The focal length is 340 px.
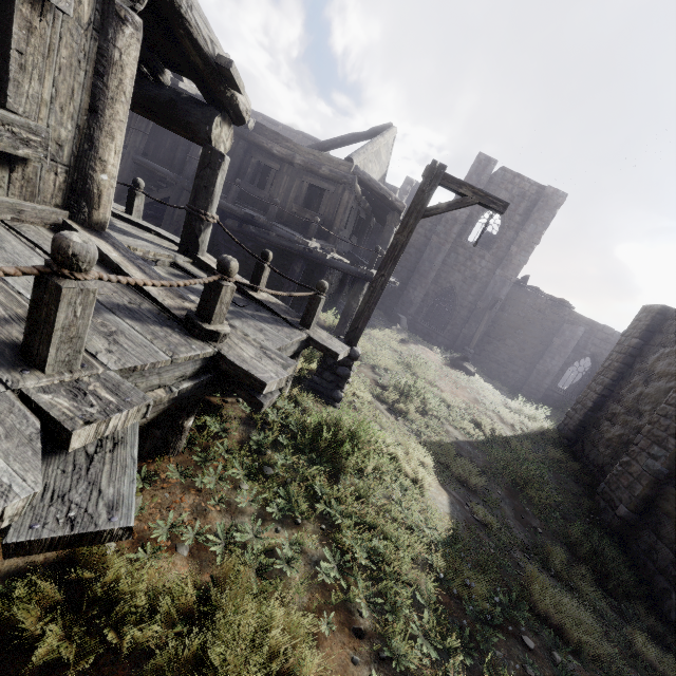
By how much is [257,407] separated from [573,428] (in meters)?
13.7

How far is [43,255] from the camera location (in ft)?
9.94

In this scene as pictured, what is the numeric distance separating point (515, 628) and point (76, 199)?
21.7ft

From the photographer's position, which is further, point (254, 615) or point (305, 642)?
point (305, 642)

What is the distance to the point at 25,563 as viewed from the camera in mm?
2357

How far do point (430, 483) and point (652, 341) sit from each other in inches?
433

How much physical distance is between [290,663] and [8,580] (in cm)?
199

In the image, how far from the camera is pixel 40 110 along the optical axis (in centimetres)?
306

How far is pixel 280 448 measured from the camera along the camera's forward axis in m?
4.53

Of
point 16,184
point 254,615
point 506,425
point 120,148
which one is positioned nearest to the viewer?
point 254,615

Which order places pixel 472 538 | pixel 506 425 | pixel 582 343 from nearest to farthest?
pixel 472 538 < pixel 506 425 < pixel 582 343

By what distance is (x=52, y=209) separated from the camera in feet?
11.4

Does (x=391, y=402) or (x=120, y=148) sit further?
(x=391, y=402)

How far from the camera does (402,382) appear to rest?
11.2 m

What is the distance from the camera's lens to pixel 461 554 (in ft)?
13.3

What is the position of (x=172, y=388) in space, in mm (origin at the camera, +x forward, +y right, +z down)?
(2764, -1352, 410)

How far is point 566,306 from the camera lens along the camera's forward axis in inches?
863

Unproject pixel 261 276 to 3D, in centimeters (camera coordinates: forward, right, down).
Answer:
(557, -126, -102)

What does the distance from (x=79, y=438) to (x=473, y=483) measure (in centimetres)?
765

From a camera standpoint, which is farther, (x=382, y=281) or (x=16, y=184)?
(x=382, y=281)

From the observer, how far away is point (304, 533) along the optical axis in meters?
3.29

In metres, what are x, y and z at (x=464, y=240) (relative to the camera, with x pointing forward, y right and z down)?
(22.31, 8.33, -6.45)

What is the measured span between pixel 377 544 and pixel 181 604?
1981 millimetres
